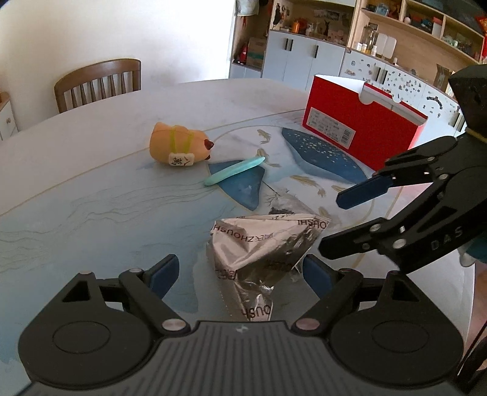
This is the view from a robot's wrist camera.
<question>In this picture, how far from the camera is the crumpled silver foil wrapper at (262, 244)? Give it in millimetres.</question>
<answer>Close to 139 mm.</answer>
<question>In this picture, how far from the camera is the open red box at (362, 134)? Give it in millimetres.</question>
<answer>Close to 339 mm.</answer>
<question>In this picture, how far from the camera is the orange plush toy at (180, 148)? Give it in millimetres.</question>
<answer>Close to 250 mm.</answer>
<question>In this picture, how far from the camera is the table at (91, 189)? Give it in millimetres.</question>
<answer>Close to 228 mm.</answer>
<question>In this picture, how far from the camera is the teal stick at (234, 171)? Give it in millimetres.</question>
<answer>Close to 275 mm.</answer>
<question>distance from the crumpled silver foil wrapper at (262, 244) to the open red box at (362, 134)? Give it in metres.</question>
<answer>Looks like 0.31 m.</answer>
